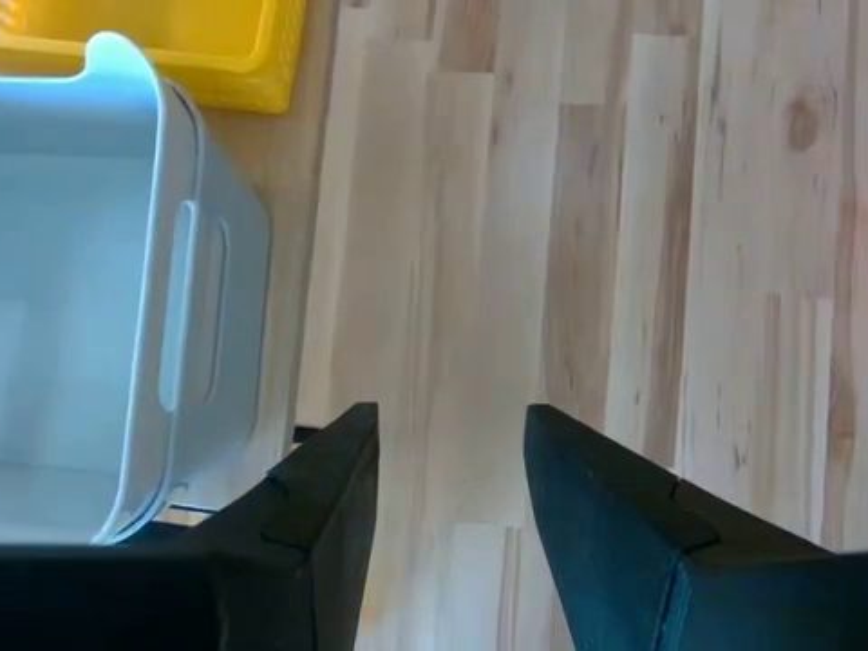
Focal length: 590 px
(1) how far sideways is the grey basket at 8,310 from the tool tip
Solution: 18.7 centimetres left.
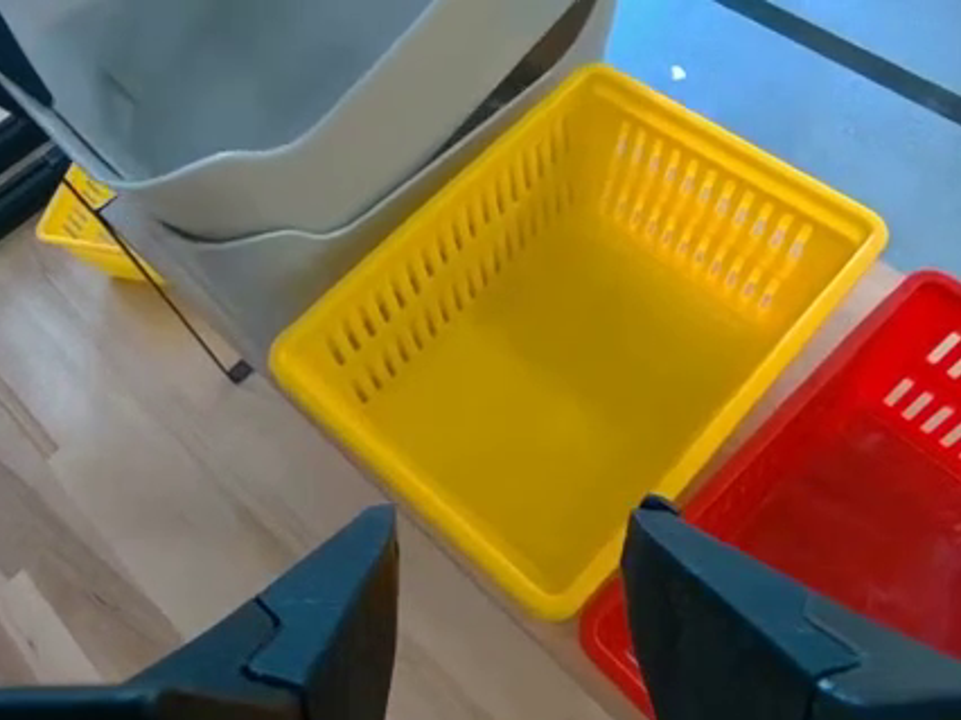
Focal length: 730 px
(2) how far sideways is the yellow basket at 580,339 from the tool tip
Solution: 4.1 centimetres right.
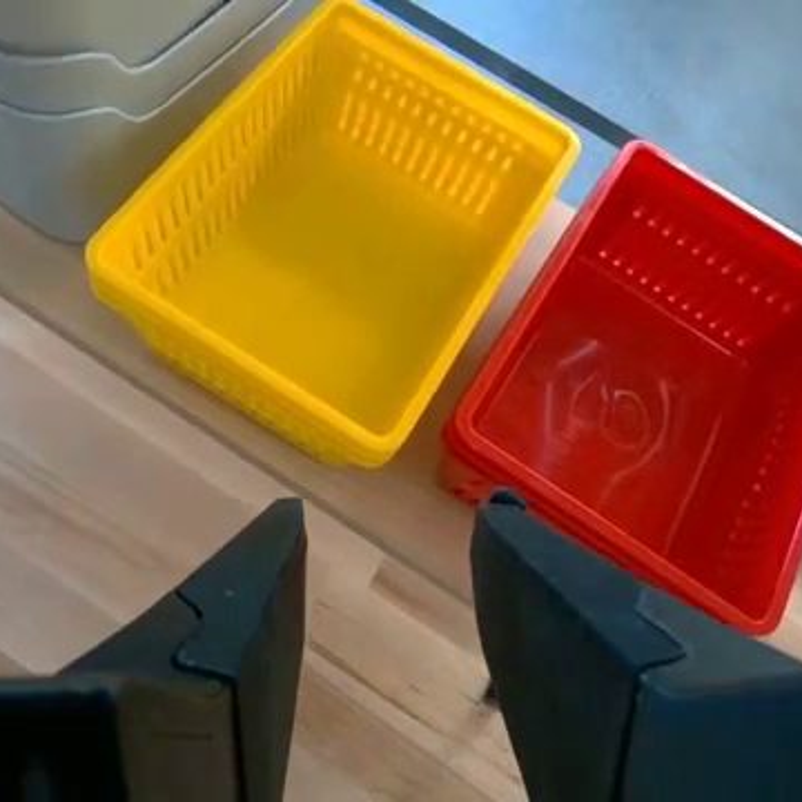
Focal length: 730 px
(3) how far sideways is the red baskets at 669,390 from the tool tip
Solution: 13.8 centimetres right.
